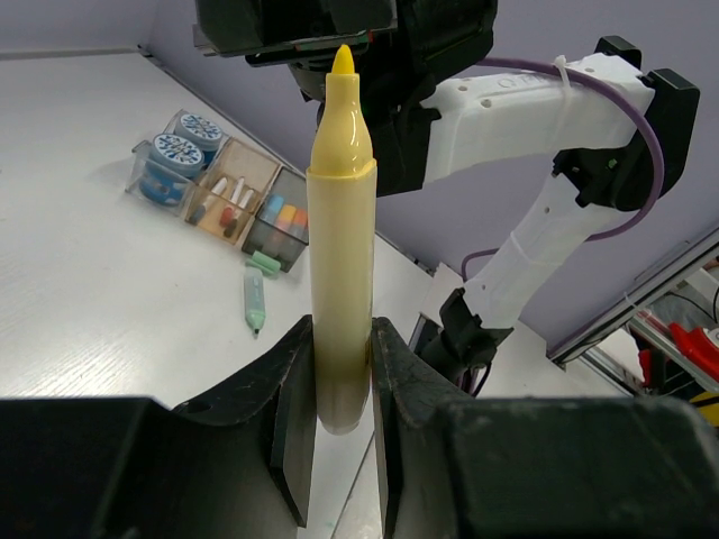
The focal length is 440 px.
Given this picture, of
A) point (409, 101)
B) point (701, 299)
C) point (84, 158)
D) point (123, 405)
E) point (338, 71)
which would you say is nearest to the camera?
point (123, 405)

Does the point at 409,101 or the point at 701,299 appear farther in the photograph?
the point at 701,299

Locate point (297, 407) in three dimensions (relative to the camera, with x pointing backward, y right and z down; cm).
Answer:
(-7.3, -1.1, 2.2)

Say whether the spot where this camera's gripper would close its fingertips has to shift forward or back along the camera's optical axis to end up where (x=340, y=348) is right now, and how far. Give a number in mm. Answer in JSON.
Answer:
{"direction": "back", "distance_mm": 34}

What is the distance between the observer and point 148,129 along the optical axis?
675 mm

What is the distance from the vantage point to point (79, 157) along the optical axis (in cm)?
55.7

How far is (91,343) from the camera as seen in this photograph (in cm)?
40.8

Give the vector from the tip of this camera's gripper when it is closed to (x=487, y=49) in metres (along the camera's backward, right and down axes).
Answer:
(-0.122, 0.083, -0.157)

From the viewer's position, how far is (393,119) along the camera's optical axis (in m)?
0.275

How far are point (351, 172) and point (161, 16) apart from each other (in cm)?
96.5

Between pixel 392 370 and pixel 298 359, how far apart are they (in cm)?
2.3

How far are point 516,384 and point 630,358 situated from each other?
20.56 inches

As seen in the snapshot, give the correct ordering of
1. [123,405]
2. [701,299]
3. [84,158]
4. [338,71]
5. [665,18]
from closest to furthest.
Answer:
[123,405] → [338,71] → [84,158] → [665,18] → [701,299]

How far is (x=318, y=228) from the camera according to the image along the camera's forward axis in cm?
10.3

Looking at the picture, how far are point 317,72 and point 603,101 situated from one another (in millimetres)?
220

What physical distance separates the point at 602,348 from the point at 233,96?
98.0 centimetres

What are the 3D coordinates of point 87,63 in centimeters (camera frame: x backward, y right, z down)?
(-70.3, -44.6, -34.4)

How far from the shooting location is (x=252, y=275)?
57.2 cm

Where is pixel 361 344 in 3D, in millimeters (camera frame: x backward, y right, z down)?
(-112, 0, 17)

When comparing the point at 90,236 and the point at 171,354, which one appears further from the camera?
the point at 90,236

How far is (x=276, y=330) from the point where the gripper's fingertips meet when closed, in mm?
408

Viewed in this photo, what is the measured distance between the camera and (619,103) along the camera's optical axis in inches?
12.51

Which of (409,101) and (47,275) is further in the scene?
(47,275)

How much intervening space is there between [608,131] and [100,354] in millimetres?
478

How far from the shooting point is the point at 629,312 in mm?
781

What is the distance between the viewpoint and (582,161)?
400 mm

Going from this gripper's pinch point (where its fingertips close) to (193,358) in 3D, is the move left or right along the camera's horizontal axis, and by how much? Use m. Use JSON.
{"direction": "left", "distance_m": 0.170}
